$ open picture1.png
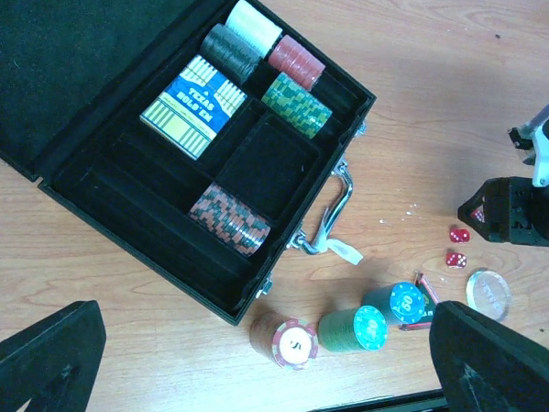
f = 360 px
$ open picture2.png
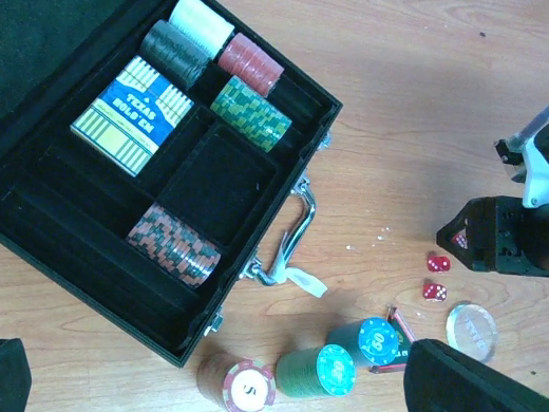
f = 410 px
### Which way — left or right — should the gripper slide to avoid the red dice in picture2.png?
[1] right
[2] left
[2] left

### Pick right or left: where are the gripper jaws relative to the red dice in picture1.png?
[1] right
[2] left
[2] left

